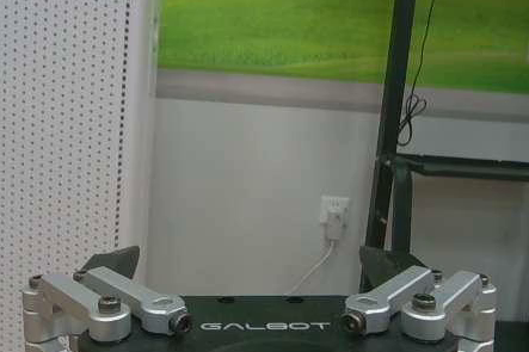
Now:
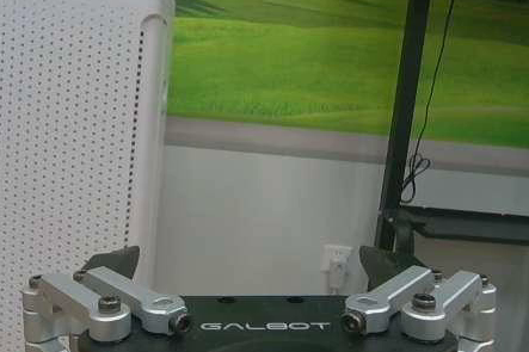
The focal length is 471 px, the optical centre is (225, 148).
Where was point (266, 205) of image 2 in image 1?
[262, 158]
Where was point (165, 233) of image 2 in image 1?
[160, 189]
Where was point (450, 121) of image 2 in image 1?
[445, 67]
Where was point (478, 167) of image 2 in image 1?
[474, 114]
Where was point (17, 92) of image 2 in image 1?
[2, 19]
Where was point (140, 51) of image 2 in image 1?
out of view
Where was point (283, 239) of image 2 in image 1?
[280, 192]
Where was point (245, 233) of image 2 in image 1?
[241, 187]
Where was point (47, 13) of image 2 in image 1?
out of view
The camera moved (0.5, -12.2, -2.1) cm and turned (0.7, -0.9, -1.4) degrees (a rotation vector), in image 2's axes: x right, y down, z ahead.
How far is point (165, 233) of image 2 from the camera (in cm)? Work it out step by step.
Match in image 1: (160, 189)
Lens distortion: small
With the camera's turn undone = (160, 189) rotated by (-0.7, 0.9, 1.4) degrees = (166, 193)
Disparity in y = 193 - 233 = -40 px
Pixels from centre = 193 - 148 = 45 px
Depth = (focal length * move down - pixels from centre * move ahead) / disparity = (471 * (-12.2) - 45 * (-2.1)) / (-40) = (-5746.2 - (-94.5)) / (-40) = -5651.7 / (-40) = 141.3 cm
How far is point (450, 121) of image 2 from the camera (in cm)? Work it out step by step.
Match in image 1: (445, 67)
Lens distortion: small
With the camera's turn undone = (445, 67) rotated by (-0.7, 0.9, 1.4) degrees = (455, 78)
Disparity in y = 78 - 121 = -43 px
Pixels from centre = 78 - 148 = -70 px
Depth = (focal length * move down - pixels from centre * move ahead) / disparity = (471 * (-12.2) - (-70) * (-2.1)) / (-43) = (-5746.2 - 147) / (-43) = -5893.2 / (-43) = 137.1 cm
